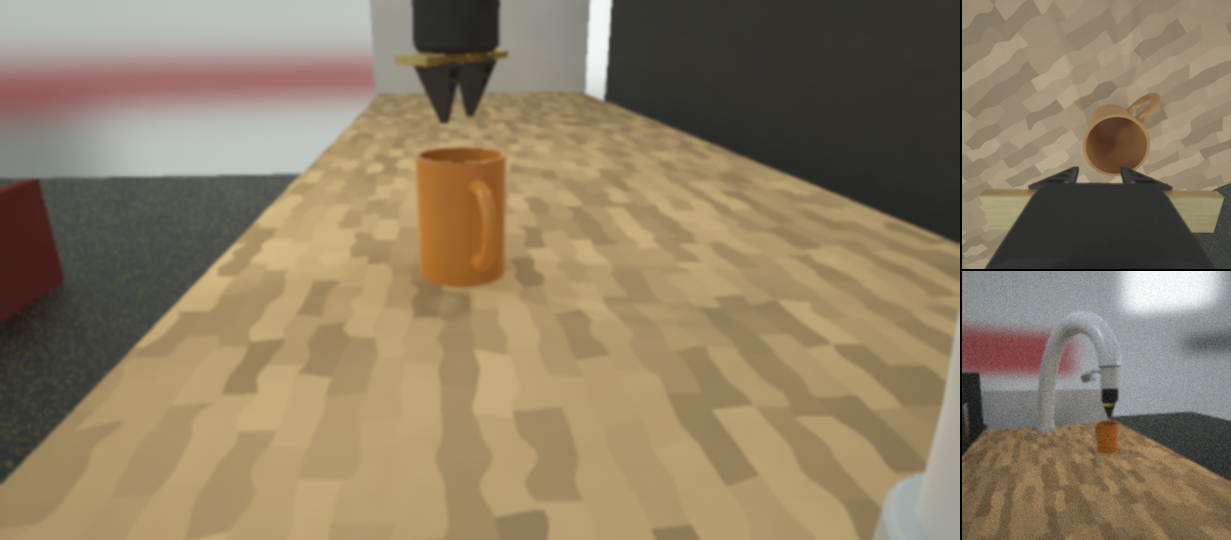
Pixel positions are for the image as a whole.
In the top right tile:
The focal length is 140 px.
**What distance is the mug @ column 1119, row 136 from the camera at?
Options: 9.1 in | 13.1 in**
9.1 in

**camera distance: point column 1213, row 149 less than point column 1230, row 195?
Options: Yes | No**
Yes

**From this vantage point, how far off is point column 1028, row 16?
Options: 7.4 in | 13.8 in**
7.4 in

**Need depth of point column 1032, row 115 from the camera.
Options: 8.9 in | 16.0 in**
8.9 in

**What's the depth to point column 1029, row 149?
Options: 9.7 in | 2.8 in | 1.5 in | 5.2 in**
9.7 in

